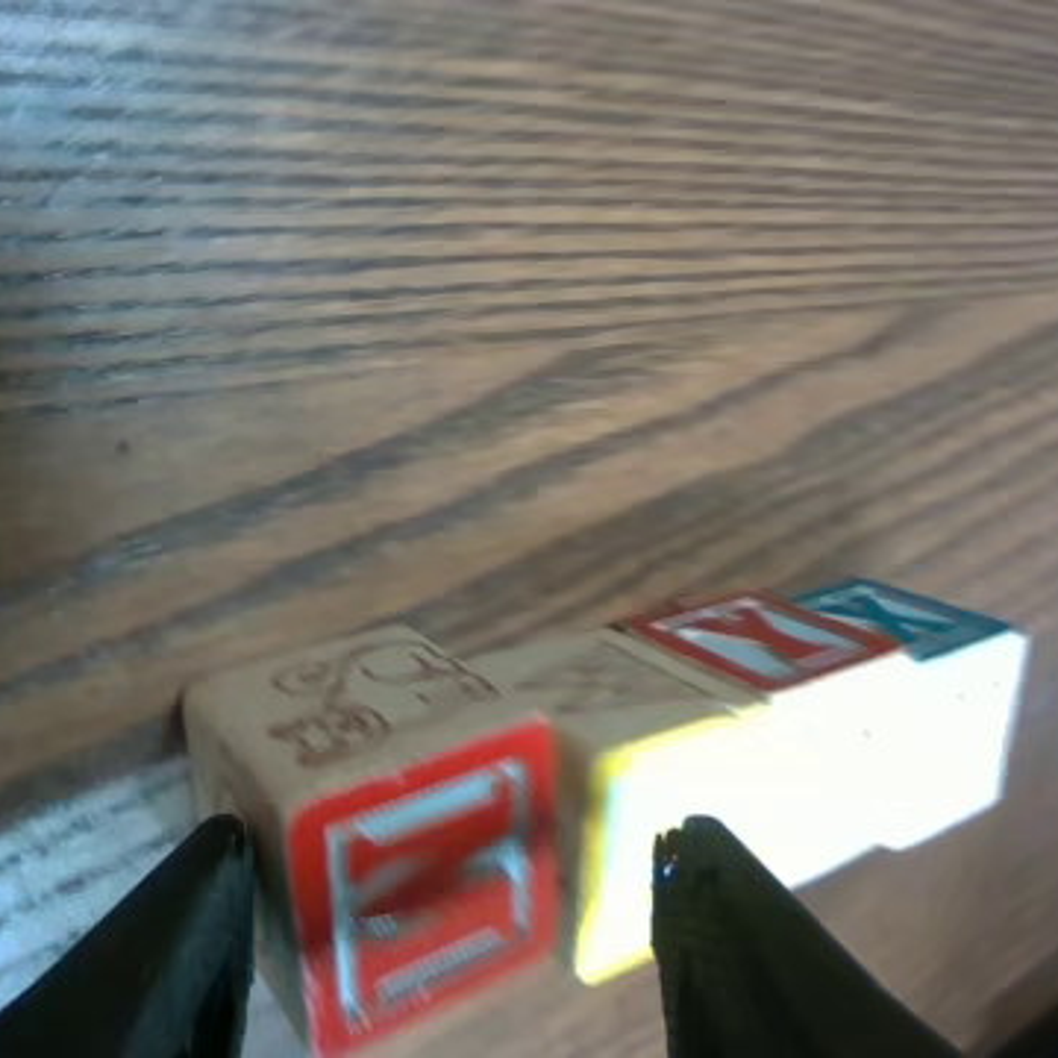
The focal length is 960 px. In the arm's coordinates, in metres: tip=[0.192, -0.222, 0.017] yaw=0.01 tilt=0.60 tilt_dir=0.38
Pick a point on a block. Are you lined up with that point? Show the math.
Block: at (368, 750)
Where the gripper would land if lowered straight down: (438, 869)
Error right in the image ≈ -0.006 m
Error up in the image ≈ 0.013 m
Image right, in the arm's axes = (cos(yaw), sin(yaw)) = (cos(0.01), sin(0.01)) = (1.000, 0.010)
Image up, in the arm's axes = (-sin(yaw), cos(yaw)) = (-0.010, 1.000)
Move = error right * image right + error up * image up = -0.006 * (1.000, 0.010) + 0.013 * (-0.010, 1.000) = (-0.006, 0.013) m
Goal = tip + move = (0.192, -0.222) + (-0.006, 0.013) = (0.186, -0.209) m
Length of the move = sqrt((-0.006)^2 + 0.013^2) = 0.014 m
Lined up (within 0.02 m)? 0.014 < 0.02, so yes
